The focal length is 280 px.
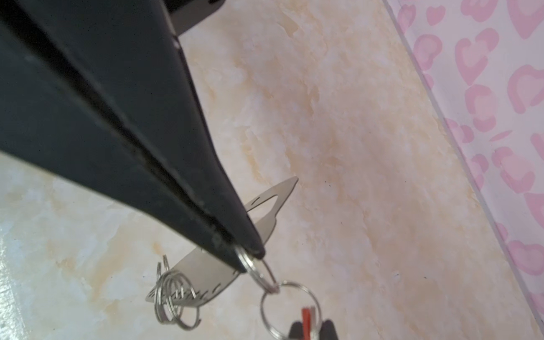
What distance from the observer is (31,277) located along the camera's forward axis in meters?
0.28

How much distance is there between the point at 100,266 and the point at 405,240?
1.178 feet

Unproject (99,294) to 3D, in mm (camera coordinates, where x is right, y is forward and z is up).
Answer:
(-156, 282, -107)

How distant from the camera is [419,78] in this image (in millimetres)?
477

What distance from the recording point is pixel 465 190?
0.43 meters

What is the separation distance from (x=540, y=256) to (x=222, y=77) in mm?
550

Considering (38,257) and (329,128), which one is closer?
(38,257)

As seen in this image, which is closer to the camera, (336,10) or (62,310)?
(62,310)

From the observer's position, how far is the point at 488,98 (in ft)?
1.35

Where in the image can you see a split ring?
(289, 311)

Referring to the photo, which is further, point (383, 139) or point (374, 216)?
point (383, 139)

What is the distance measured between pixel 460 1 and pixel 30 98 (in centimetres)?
56.0

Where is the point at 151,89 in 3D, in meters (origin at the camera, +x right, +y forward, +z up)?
(-0.020, 0.052, 0.013)

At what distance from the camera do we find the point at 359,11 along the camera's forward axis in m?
0.49

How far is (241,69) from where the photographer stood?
1.282ft

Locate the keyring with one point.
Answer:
(178, 295)

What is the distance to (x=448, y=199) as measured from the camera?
41.6cm

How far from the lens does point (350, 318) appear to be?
32.6cm

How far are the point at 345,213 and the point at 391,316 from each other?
0.13 meters
